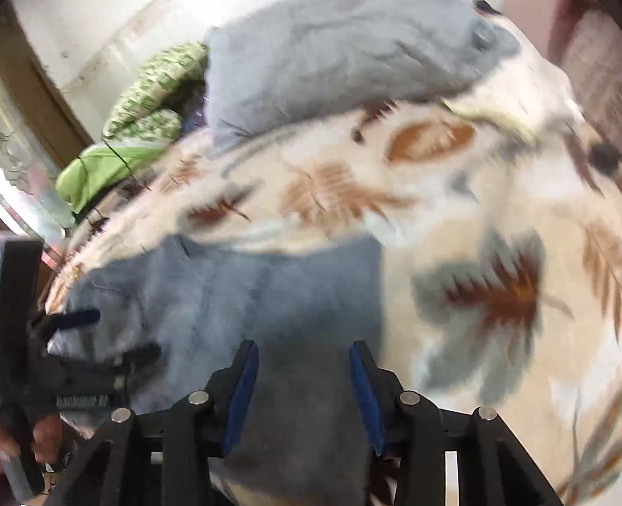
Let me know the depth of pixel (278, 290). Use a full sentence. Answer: The estimated depth of pixel (278, 290) from the camera is 7.5 inches.
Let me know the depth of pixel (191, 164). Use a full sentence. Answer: The estimated depth of pixel (191, 164) from the camera is 21.0 inches.
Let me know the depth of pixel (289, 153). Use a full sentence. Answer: The estimated depth of pixel (289, 153) from the camera is 16.3 inches.
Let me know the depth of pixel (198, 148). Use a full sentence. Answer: The estimated depth of pixel (198, 148) from the camera is 22.8 inches.
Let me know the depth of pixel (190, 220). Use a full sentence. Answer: The estimated depth of pixel (190, 220) from the camera is 14.7 inches.
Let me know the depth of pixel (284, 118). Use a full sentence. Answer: The estimated depth of pixel (284, 118) from the camera is 18.6 inches.
